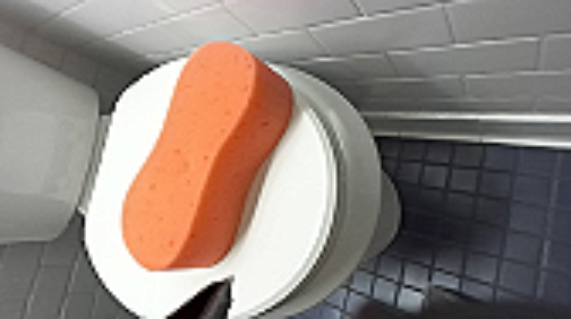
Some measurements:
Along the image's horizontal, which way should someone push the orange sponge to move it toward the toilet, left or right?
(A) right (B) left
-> (A)
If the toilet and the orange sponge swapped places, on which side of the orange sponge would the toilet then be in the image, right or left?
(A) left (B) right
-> (A)
